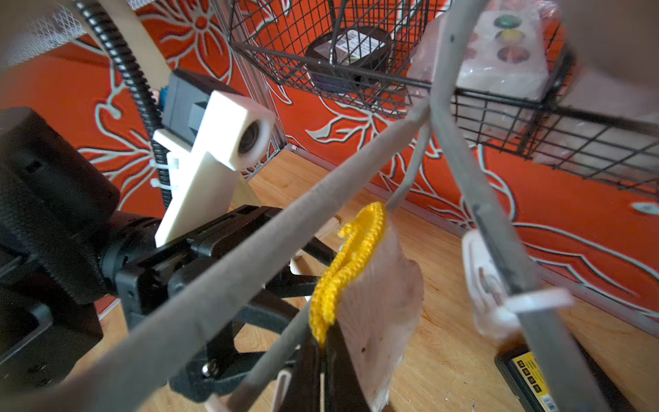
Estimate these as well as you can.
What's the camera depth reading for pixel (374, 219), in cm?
Around 10.8 centimeters
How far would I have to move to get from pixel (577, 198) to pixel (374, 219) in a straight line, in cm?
Around 31.2 centimeters
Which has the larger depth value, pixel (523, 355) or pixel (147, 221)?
Pixel (523, 355)
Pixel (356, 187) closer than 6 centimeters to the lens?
Nope
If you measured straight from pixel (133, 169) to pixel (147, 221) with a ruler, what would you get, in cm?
Around 36.7 centimeters
